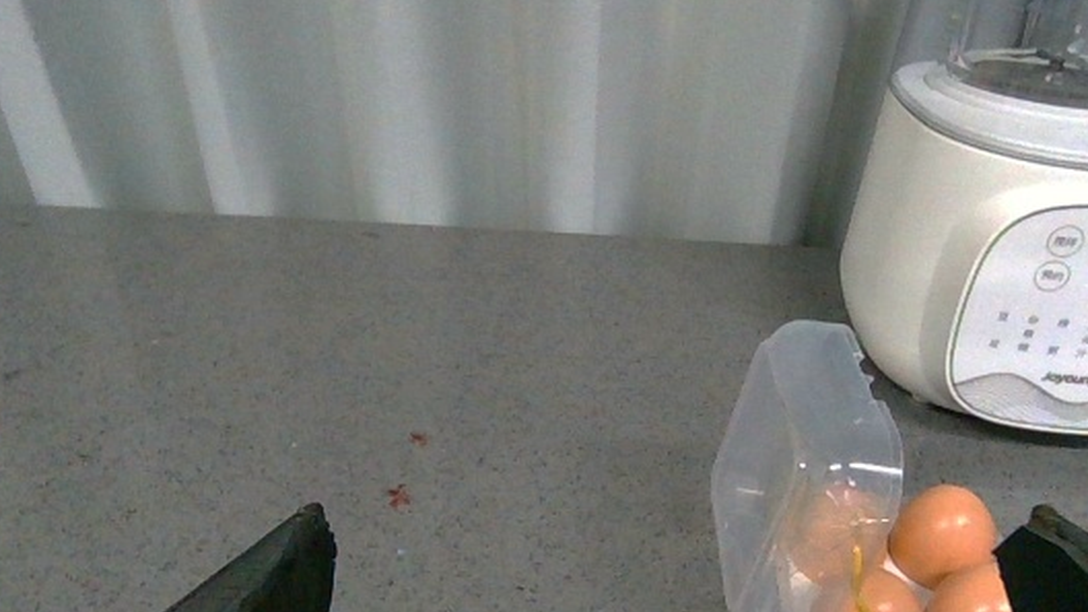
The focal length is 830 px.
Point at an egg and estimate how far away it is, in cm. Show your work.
Location: (946, 534)
Endpoints: (893, 557), (987, 509)
Span in pixels = sqrt((987 - 893)**2 + (557 - 509)**2) = 106 px
True span ~ 4.4 cm
Depth = focal length * true span / span in pixels = 830 * 4.4 / 106 = 34.5 cm
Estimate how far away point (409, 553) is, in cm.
38.1
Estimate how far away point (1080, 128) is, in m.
0.401
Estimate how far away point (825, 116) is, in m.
0.636
